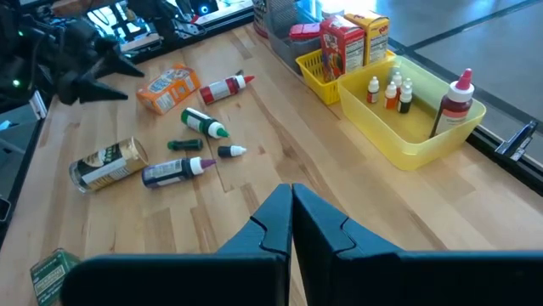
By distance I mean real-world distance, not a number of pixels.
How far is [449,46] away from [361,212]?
2.21m

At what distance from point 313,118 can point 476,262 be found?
0.47 m

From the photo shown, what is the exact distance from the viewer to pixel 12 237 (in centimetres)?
44.0

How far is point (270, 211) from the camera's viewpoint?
0.08m

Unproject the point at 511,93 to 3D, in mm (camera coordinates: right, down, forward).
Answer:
(1395, -349, 1597)

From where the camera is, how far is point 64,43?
18.44 inches

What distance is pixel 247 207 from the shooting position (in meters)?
0.40

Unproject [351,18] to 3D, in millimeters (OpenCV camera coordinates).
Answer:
(135, -227, 462)

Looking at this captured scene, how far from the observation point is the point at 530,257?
0.04 m

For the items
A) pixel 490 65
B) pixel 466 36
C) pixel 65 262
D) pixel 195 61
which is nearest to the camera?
pixel 65 262

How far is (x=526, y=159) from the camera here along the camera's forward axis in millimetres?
352

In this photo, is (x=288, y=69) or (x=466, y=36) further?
(x=466, y=36)

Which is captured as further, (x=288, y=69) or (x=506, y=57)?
(x=506, y=57)

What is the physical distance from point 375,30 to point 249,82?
0.924 feet

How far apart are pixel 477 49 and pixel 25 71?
8.022ft

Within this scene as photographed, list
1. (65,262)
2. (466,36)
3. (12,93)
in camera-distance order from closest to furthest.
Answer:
(65,262) → (12,93) → (466,36)

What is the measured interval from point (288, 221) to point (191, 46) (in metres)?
0.83

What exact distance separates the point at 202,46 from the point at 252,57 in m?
0.19

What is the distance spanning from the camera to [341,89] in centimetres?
45.3

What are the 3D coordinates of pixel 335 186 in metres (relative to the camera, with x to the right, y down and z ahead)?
(0.091, 0.048, 0.397)

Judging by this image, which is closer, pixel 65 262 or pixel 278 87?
pixel 65 262

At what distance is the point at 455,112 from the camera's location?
358 millimetres

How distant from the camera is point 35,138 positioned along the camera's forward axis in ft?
2.04
